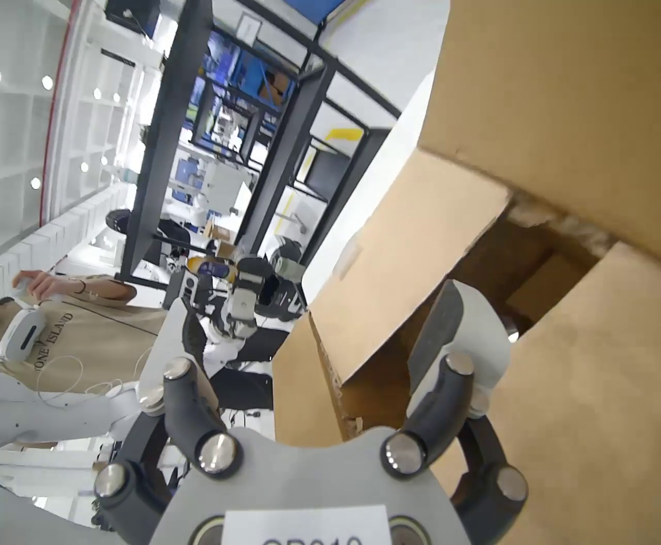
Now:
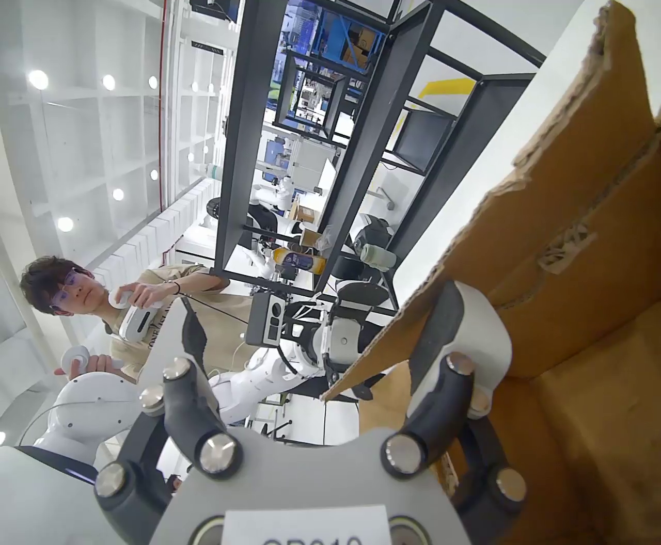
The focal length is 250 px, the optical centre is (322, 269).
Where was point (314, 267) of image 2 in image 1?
[230, 275]
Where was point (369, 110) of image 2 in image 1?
[280, 143]
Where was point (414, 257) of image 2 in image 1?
[317, 261]
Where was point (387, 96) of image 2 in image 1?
[294, 131]
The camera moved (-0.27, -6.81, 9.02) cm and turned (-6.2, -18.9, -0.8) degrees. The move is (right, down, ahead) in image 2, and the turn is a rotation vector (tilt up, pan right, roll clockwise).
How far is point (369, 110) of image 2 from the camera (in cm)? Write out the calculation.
Match in image 1: (280, 143)
Lens distortion: too large to triangulate
Depth by eye ≈ 66.5 cm
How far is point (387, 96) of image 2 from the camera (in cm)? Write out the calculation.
Match in image 1: (294, 131)
Lens distortion: too large to triangulate
Depth by eye ≈ 53.2 cm
